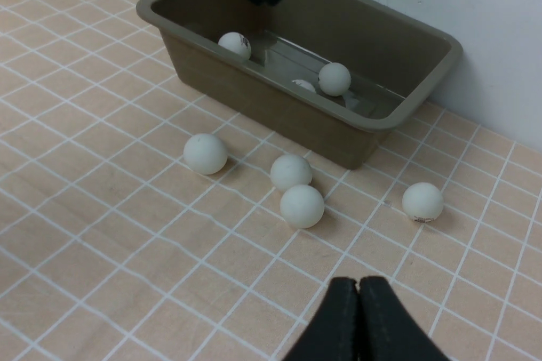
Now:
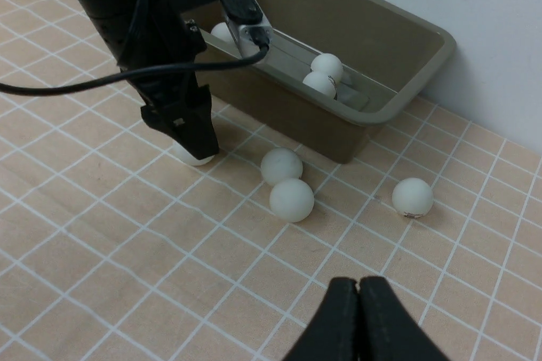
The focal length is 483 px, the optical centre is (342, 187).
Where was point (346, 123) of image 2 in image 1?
[355, 128]
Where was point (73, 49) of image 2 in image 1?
[86, 62]
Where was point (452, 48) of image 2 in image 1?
[458, 53]
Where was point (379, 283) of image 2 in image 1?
on the gripper
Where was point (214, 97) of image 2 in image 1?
[223, 106]
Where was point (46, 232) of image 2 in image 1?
[61, 241]
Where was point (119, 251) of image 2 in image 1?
[133, 259]
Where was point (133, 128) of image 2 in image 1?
[144, 138]
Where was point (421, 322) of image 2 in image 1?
[433, 326]
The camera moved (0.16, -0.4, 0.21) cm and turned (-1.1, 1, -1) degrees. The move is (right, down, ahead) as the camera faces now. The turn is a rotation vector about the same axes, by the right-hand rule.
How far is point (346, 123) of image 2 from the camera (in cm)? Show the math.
Match in image 1: (355, 128)
Lens distortion: small
Without the rotation = (355, 128) rotated by (1.1, -1, 1) degrees = (348, 119)
Disparity in y = 119 - 123 = -4 px, too small to triangulate
Estimated depth ≈ 44.5 cm
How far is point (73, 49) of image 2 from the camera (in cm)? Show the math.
Match in image 1: (86, 62)
Lens distortion: small
Without the rotation = (86, 62) rotated by (1.1, -1, 1) degrees = (76, 46)
Disparity in x = 76 - 73 = 3 px, too small to triangulate
Estimated depth ≈ 54.8 cm
